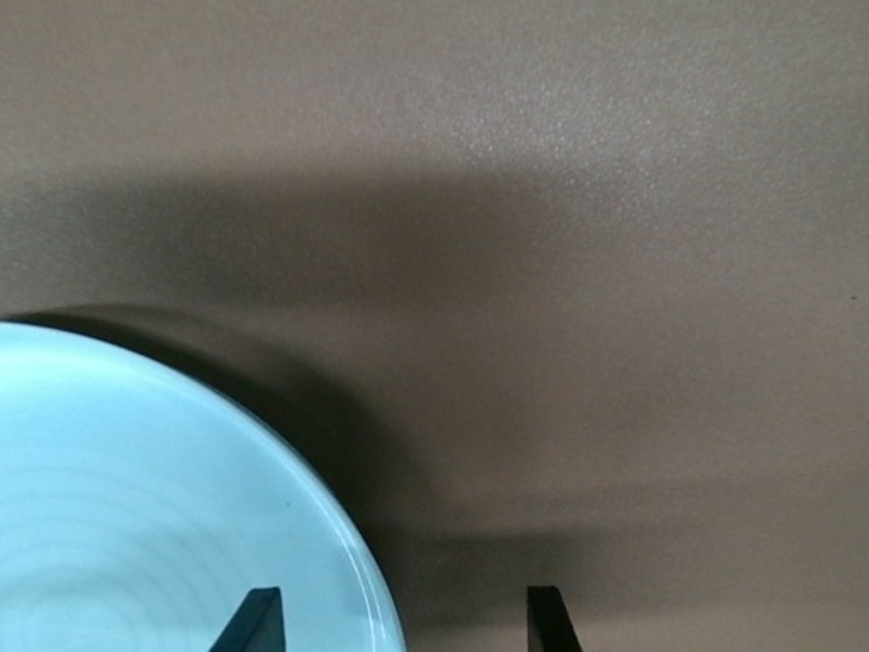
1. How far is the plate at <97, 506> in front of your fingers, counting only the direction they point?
0.011 meters.
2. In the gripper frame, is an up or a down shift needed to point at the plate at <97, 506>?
Up.
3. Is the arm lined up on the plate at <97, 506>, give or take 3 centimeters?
No.
